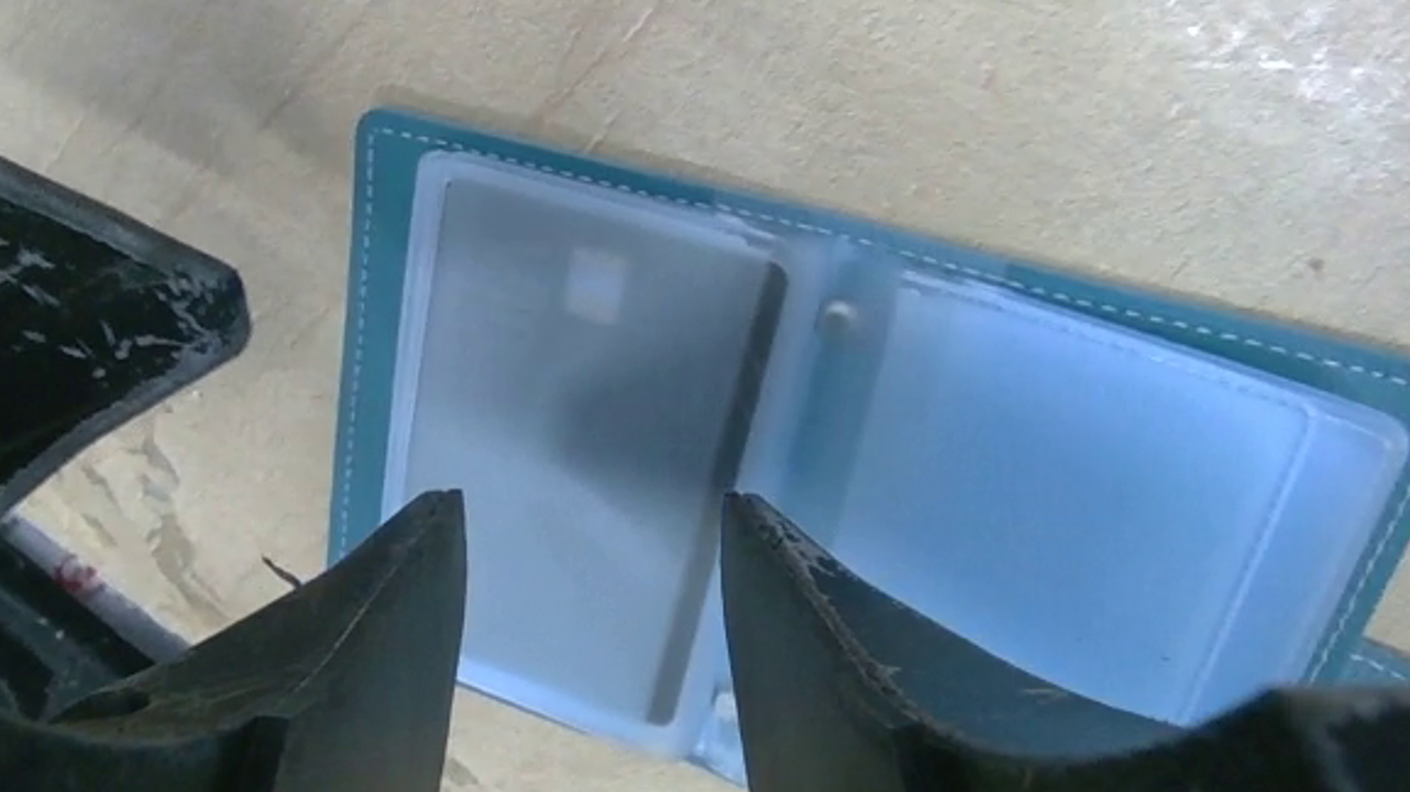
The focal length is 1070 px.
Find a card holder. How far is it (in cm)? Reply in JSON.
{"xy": [1120, 470], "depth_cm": 14.6}
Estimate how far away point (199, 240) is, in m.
0.192
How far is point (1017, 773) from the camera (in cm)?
4.3
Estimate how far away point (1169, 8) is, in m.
0.132
